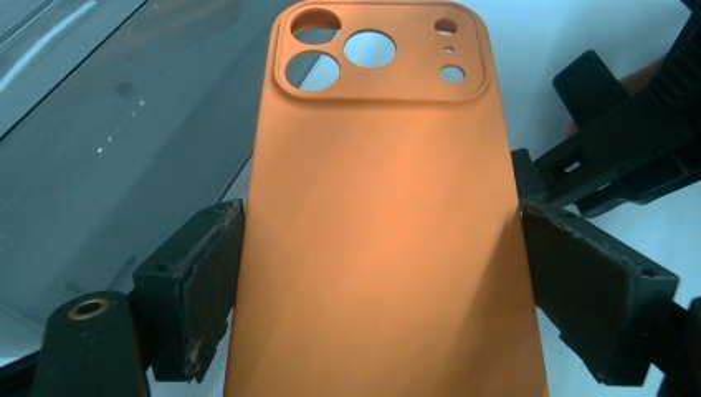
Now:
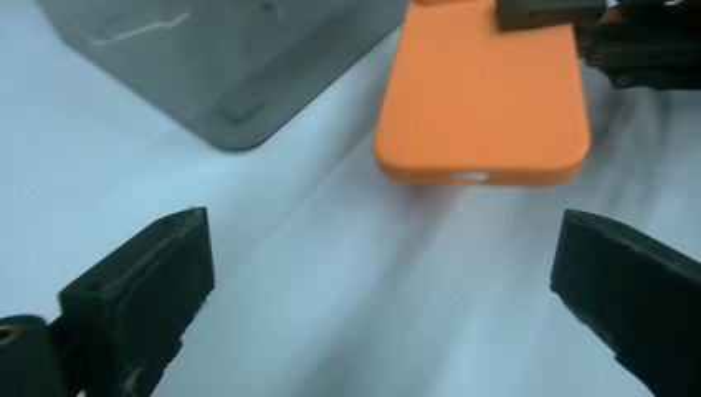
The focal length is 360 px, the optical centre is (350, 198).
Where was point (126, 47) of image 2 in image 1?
out of view
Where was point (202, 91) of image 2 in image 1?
[44, 256]
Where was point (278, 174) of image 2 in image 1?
hidden
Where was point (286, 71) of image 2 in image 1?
[158, 194]
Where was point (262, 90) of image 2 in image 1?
[127, 234]
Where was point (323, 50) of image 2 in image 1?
[204, 146]
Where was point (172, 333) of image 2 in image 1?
on the gripper
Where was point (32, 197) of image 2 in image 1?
out of view
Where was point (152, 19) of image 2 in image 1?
out of view
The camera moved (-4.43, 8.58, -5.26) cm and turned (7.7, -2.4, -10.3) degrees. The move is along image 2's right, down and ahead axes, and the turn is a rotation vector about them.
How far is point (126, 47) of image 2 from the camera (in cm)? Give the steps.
Match in image 1: out of view, so can't triangulate
Depth ≈ 22.4 cm
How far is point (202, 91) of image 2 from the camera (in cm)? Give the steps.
Match in image 1: (44, 256)
Lens distortion: small
With the camera's turn undone = (44, 256) rotated by (-7.7, 2.4, 10.3) degrees = (54, 249)
Parallax in y = 249 - 91 = 158 px
Pixels from centre = 249 - 198 = 51 px
Depth = (focal length · move down - pixels from centre · move ahead) / parallax = (360 · 8.58 - 51 · (-5.26)) / 158 = (3088.8 - (-268.26)) / 158 = 3357.06 / 158 = 21.2 cm
